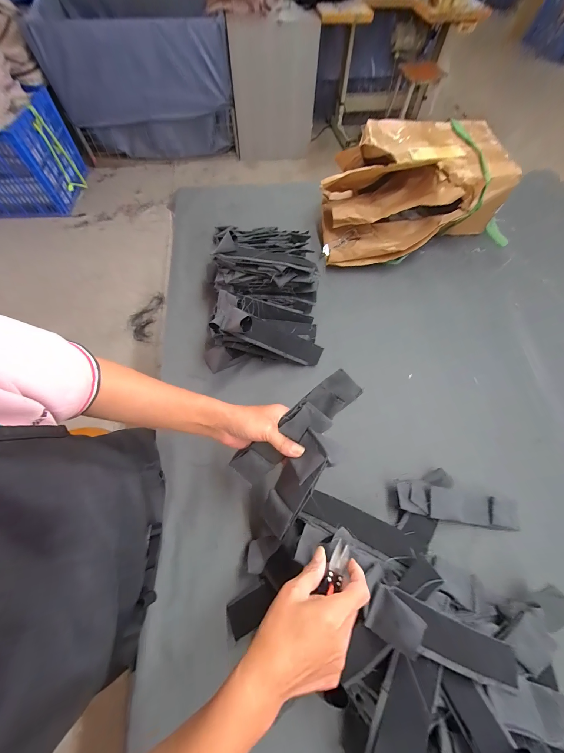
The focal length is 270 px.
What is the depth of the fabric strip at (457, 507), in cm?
42.7
